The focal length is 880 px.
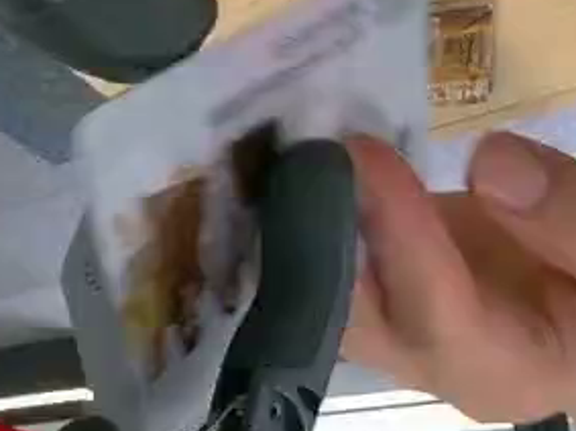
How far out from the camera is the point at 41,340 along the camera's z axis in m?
3.335

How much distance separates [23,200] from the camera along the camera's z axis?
2276mm

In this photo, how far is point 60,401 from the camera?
10.758 feet

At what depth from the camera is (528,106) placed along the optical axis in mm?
563

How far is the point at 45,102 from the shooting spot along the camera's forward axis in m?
1.896

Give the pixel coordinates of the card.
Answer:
(251,163)

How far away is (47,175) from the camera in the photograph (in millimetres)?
2180

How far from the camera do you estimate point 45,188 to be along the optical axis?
2.238 metres
